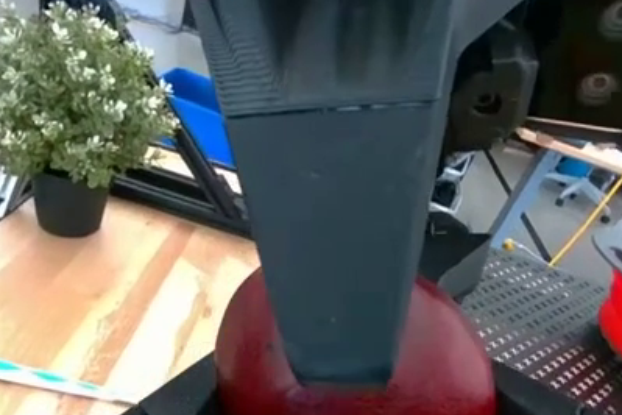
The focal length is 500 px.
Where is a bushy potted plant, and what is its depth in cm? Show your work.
Pixel: (66, 109)
Endpoints: (6, 172), (113, 30)
Apparent size = sqrt((113 - 6)^2 + (172 - 30)^2) = 178 px
Real size: about 15.3 cm
Distance from the camera = focal length * real size / apparent size = 500 * 15.3 / 178 = 43.0 cm
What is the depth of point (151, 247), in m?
0.562
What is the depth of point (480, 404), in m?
0.072
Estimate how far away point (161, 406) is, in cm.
7.3
